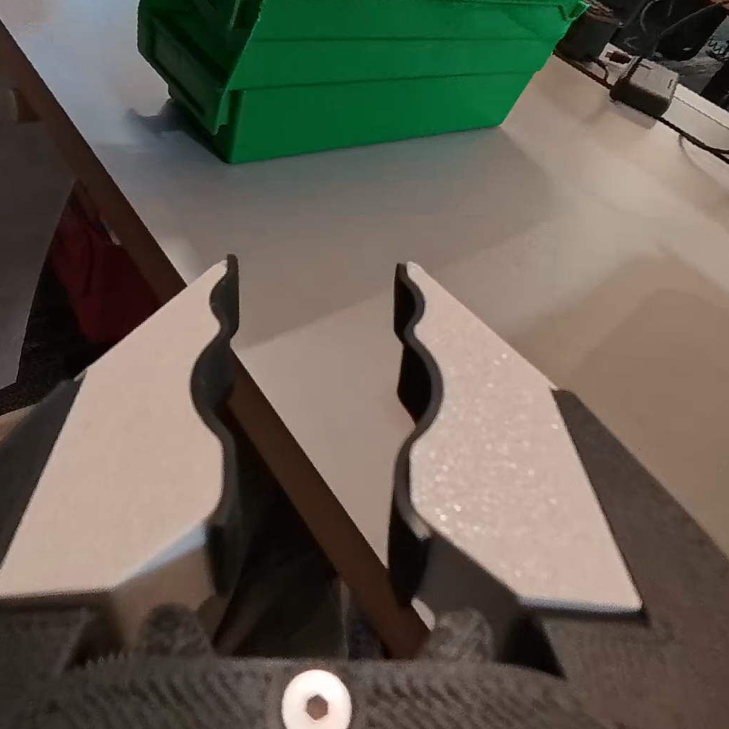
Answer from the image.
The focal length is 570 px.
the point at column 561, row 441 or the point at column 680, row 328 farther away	The point at column 680, row 328
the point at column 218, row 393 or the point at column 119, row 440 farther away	The point at column 218, row 393
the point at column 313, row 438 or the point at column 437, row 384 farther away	The point at column 313, row 438
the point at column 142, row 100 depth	332 mm
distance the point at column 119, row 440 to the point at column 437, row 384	50 mm
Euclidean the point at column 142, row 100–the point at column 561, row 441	347 mm
